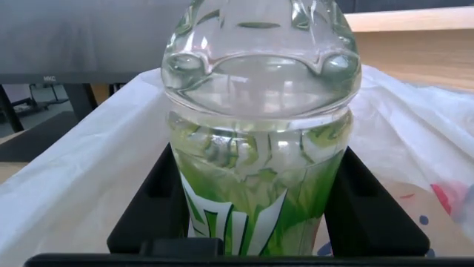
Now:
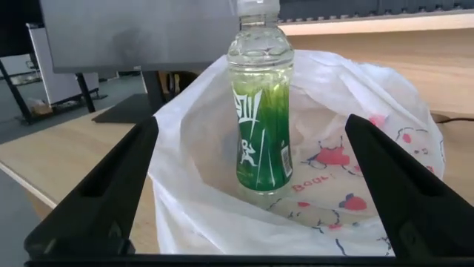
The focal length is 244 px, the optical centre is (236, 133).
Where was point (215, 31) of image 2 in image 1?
[164, 25]
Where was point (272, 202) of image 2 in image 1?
out of view
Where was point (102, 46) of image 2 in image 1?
out of view
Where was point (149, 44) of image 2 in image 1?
[66, 44]
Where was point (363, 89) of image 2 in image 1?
[423, 132]
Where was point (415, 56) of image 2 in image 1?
[449, 67]
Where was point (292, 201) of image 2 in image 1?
out of view
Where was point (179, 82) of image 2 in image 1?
hidden
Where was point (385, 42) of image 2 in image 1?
[408, 47]
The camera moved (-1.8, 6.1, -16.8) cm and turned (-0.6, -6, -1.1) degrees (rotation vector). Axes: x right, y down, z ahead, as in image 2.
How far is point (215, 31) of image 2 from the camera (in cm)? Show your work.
In image 1: (164, 25)
Lens distortion: small
Corrected for the turn = (164, 25) rotated by (0.6, 6, 1.1) degrees = (193, 24)
Disparity in x = 193 - 215 = -22 px
Pixels from centre = 193 - 236 = -43 px
Depth = (focal length · move right - pixels from centre · move ahead) / disparity = (244 · (-1.8) - (-43) · (-16.8)) / (-22) = (-439.2 - 722.4) / (-22) = -1161.6 / (-22) = 52.8 cm
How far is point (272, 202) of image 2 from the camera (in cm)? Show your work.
In image 1: out of view, so can't triangulate
Depth ≈ 30.2 cm
